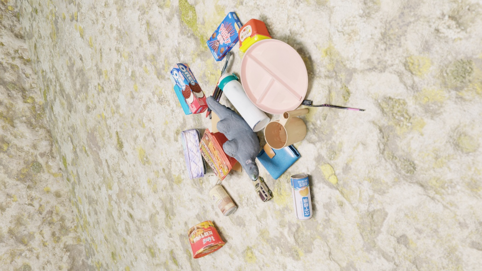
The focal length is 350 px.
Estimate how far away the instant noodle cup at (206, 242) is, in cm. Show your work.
Opposite edges: (192, 257), (225, 242)
True span: about 14.3 cm
Span in pixels = sqrt((225 - 192)^2 + (257 - 242)^2) = 36 px
Distance from the camera = focal length * true span / span in pixels = 350 * 14.3 / 36 = 139.0 cm
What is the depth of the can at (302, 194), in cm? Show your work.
Opposite edges: (299, 173), (304, 219)
True span: about 14.2 cm
Span in pixels = sqrt((304 - 299)^2 + (219 - 173)^2) = 46 px
Distance from the camera = focal length * true span / span in pixels = 350 * 14.2 / 46 = 108.0 cm
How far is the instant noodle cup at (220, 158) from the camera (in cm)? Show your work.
Opposite edges: (205, 130), (231, 170)
True span: about 16.7 cm
Span in pixels = sqrt((231 - 205)^2 + (170 - 130)^2) = 48 px
Distance from the camera = focal length * true span / span in pixels = 350 * 16.7 / 48 = 121.8 cm
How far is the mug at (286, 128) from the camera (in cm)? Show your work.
Opposite edges: (264, 129), (308, 112)
True span: about 13.6 cm
Span in pixels = sqrt((308 - 264)^2 + (129 - 112)^2) = 47 px
Distance from the camera = focal length * true span / span in pixels = 350 * 13.6 / 47 = 101.3 cm
